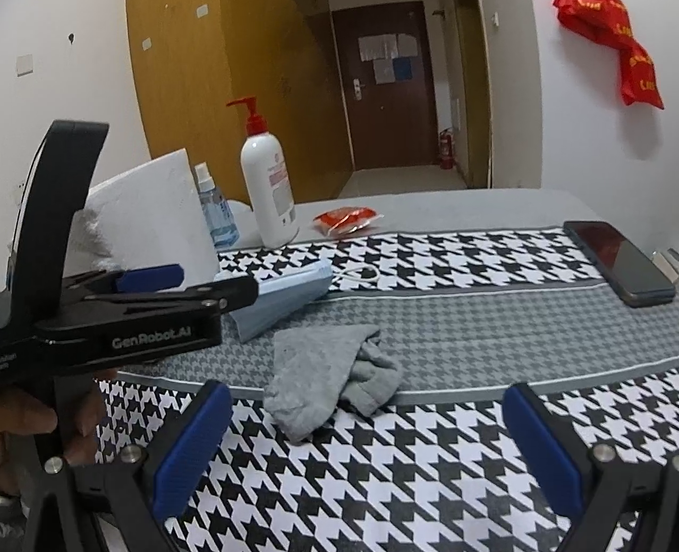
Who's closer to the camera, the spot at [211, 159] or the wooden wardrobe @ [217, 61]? the wooden wardrobe @ [217, 61]
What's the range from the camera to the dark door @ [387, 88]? about 324.5 centimetres
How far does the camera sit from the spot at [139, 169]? about 24.5 centimetres
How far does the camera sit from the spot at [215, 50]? about 112.9 centimetres
